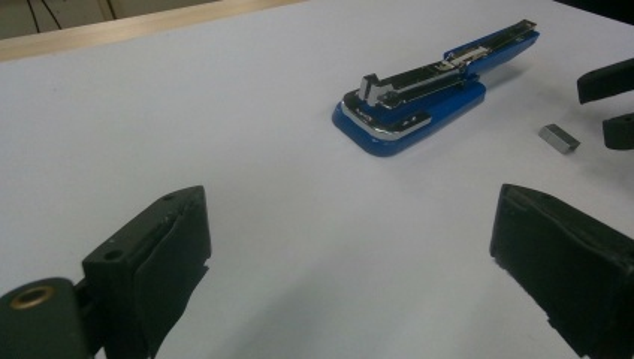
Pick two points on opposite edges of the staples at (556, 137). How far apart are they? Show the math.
Real size: about 2.7 cm
Edge pixels: (543, 127), (574, 150)
Size in the image = sqrt((574 - 543)^2 + (150 - 127)^2) = 39 px
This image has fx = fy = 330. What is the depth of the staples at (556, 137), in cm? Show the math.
Distance from the camera = focal length * real size / size in the image = 330 * 2.7 / 39 = 22.8 cm
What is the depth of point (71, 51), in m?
0.272
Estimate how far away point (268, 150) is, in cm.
21.3
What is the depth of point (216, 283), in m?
0.151
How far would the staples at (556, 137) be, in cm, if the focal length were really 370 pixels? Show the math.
Distance from the camera = focal length * real size / size in the image = 370 * 2.7 / 39 = 25.6 cm
